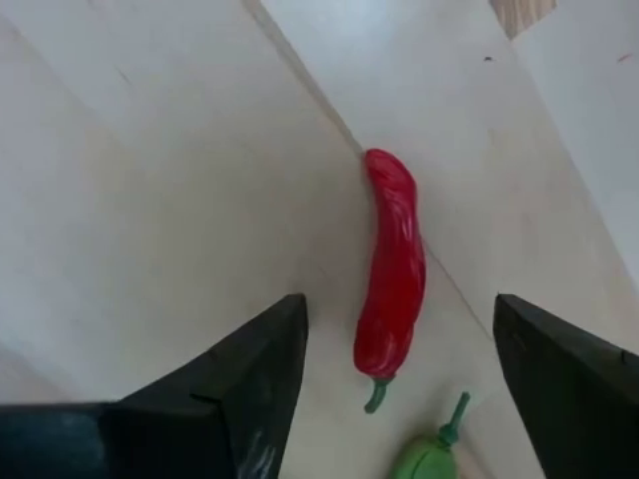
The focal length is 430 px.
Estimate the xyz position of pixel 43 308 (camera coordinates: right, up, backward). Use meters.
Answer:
(-0.063, -0.016, -0.105)

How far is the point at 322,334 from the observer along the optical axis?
0.366 feet

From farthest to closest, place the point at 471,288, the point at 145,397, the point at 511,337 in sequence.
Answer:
the point at 471,288 > the point at 511,337 > the point at 145,397

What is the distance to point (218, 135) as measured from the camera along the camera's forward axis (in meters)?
0.10

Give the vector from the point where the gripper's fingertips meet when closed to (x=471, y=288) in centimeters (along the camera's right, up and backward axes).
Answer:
(2.0, 0.6, -0.4)

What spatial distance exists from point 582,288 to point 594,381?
0.06 meters

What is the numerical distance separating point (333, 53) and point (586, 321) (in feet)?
0.33

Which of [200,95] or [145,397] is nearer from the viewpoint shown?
[145,397]

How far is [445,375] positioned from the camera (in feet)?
0.39

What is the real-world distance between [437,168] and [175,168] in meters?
0.06

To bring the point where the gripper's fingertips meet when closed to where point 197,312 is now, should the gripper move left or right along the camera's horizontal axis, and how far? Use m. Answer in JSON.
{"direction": "left", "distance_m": 0.050}

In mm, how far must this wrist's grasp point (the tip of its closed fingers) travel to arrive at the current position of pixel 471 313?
21

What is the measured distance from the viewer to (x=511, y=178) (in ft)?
0.35

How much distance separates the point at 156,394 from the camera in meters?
0.06

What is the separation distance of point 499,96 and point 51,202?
0.345 feet

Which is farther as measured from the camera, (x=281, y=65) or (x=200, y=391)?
(x=281, y=65)

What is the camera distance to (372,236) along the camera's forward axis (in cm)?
10.6

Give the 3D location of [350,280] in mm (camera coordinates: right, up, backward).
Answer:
(8, -10, -109)

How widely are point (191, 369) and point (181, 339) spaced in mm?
41

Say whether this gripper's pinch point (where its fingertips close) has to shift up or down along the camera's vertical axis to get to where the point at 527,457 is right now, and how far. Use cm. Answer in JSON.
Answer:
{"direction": "down", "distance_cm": 4.8}

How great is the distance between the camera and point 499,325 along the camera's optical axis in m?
0.10

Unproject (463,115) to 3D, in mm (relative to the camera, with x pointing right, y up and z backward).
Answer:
(35, 30, -101)

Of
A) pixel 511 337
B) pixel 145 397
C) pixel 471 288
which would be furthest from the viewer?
pixel 471 288

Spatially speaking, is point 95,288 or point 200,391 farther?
point 95,288

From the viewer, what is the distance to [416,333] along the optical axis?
0.372 ft

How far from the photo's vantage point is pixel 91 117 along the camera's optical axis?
0.314 feet
